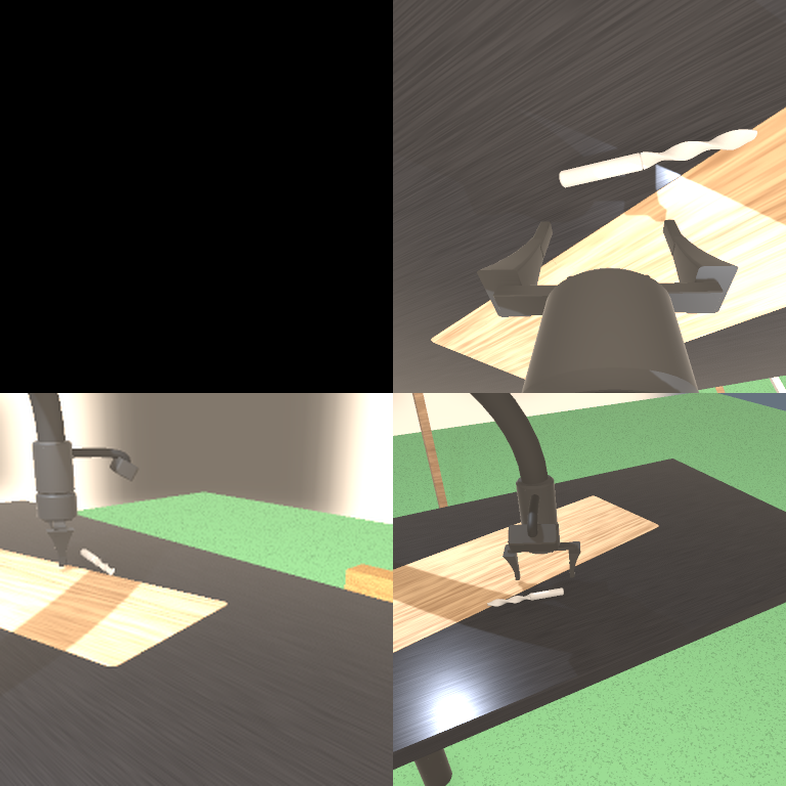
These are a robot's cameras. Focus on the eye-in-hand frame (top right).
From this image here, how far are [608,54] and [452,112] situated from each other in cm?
10.0

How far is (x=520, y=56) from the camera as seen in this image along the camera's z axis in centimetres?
11.3

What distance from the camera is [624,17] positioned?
0.325 feet

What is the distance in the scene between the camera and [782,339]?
234 mm

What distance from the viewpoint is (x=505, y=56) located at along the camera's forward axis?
114 millimetres

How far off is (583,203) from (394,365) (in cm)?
41.8

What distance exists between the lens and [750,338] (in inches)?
9.34

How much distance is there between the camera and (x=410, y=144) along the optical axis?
14.7 cm

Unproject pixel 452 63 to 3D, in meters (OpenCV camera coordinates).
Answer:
(-0.074, -0.074, 0.119)

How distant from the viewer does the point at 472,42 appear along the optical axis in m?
0.113

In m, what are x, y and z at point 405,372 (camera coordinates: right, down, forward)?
(-0.281, 0.273, 0.344)

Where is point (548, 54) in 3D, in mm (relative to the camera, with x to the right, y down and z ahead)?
(-21, -77, 111)

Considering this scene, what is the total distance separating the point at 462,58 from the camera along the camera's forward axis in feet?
0.385

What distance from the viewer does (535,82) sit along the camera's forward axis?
0.390 feet

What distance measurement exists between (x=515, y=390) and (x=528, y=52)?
1.622ft

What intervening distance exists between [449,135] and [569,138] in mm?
79
